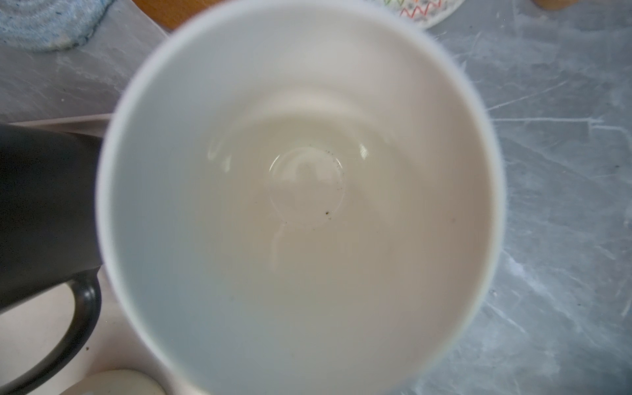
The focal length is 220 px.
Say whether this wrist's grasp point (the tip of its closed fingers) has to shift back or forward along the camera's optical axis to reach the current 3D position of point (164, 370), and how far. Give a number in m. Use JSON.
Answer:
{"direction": "forward", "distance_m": 0.070}

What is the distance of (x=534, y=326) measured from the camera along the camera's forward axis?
0.155 meters

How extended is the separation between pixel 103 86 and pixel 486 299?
296 mm

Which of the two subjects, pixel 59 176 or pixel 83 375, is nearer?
pixel 59 176

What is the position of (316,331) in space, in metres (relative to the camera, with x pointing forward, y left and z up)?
(0.076, -0.003, -0.045)

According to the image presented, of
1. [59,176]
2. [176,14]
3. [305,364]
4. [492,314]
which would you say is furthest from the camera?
[492,314]

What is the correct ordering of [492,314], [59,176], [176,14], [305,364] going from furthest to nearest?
[492,314], [176,14], [59,176], [305,364]

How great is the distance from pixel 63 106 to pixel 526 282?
1.106 ft

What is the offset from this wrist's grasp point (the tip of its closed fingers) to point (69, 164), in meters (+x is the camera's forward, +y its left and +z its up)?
(0.014, 0.116, 0.063)

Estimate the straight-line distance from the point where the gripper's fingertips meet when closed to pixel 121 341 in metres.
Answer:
0.163

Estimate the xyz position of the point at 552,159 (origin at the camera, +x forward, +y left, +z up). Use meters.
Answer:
(0.144, -0.159, 0.020)

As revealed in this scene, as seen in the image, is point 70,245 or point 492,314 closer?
point 70,245

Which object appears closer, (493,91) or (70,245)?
(70,245)

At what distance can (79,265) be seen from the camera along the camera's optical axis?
0.376 feet

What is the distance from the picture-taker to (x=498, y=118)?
0.469 ft

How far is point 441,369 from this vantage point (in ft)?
0.526

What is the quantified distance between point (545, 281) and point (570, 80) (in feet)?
0.405

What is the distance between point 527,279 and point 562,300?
27mm

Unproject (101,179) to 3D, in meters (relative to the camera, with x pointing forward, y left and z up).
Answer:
(0.044, 0.041, 0.002)

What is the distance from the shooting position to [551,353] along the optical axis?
15.6 centimetres

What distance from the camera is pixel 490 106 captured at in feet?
0.467

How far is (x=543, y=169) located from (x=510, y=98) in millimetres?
49

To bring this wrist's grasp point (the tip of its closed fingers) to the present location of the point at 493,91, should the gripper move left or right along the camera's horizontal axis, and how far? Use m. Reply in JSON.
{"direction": "right", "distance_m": 0.120}

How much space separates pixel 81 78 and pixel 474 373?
0.335 metres

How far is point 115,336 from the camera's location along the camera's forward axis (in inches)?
6.45

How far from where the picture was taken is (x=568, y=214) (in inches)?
5.79

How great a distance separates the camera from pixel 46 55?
5.87 inches
